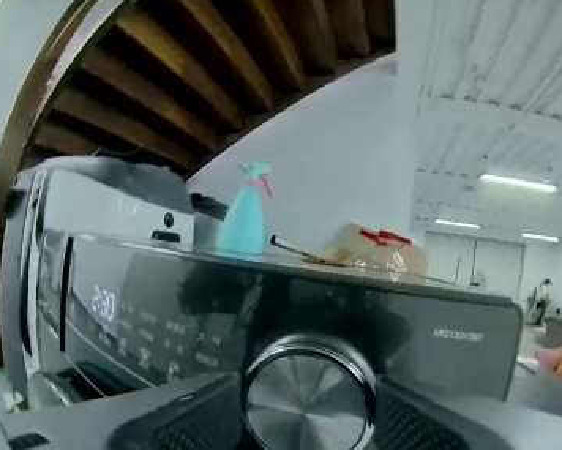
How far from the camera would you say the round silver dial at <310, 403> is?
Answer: 8 centimetres
